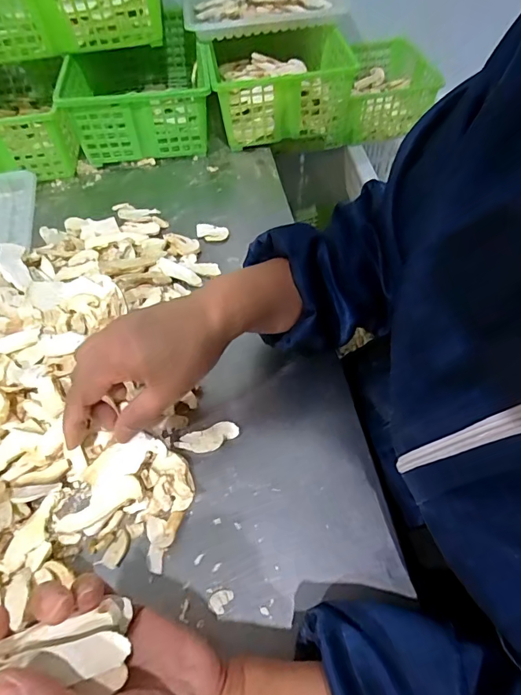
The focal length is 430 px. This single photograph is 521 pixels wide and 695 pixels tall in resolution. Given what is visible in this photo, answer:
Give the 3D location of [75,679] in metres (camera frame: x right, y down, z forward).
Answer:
(-0.086, 0.155, 0.202)

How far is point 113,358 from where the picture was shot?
312 mm

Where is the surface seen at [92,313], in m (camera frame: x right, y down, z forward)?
(-0.175, -0.036, 0.450)

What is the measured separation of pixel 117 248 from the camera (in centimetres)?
52.7

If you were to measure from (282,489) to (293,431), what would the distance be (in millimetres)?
55

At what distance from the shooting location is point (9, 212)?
0.625 m

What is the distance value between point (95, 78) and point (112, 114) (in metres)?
0.277

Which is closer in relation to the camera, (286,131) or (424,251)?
(424,251)

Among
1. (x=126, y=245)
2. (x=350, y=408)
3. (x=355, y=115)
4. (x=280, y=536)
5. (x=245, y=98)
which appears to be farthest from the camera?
(x=355, y=115)

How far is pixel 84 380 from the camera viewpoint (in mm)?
321

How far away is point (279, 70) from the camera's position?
27.19 inches

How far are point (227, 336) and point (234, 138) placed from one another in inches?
18.36

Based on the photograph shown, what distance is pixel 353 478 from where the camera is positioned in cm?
37.7

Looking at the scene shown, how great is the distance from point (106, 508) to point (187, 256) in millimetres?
309

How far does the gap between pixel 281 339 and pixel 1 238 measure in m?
0.433

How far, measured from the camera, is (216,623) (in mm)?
313

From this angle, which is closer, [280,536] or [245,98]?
[280,536]

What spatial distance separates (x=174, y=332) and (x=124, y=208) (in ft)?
1.133

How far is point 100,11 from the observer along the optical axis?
2.127 ft

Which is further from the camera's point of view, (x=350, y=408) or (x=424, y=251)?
(x=350, y=408)

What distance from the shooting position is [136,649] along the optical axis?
0.794ft

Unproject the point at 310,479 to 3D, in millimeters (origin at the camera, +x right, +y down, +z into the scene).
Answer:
(43, 114, 374)

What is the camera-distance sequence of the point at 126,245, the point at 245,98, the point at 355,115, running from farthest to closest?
the point at 355,115, the point at 245,98, the point at 126,245
